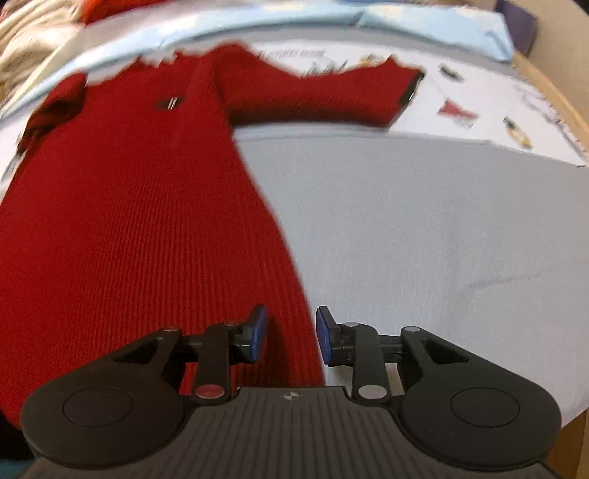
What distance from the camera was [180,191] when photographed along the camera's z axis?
0.24 metres

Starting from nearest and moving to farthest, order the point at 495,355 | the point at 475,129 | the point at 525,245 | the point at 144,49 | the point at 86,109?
the point at 495,355 < the point at 525,245 < the point at 475,129 < the point at 86,109 < the point at 144,49

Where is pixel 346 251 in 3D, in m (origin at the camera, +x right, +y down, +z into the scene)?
(0.048, 0.003, 0.230)

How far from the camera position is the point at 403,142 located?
29.5 cm

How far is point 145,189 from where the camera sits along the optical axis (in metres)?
0.24

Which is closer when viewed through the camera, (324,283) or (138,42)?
(324,283)

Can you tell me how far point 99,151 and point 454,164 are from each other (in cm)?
44.7

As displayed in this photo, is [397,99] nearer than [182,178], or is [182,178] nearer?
[182,178]

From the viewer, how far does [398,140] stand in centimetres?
29.5

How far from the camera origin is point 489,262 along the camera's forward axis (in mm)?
221

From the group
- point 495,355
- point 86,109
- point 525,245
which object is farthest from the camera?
point 86,109

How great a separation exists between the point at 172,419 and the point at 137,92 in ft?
1.61

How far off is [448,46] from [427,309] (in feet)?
2.31

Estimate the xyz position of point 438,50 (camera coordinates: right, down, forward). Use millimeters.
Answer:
(351, -467, 462)

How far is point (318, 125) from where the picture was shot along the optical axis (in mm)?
306

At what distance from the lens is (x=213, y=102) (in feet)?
0.99

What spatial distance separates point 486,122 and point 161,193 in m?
0.47

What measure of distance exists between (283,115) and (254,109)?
0.04 metres

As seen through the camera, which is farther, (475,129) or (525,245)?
(475,129)

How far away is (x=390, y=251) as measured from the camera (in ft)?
0.75

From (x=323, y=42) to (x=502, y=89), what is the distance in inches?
16.22

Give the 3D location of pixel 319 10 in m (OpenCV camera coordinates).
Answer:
(0.074, -0.601, 0.506)

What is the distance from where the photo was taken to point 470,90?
37.6cm
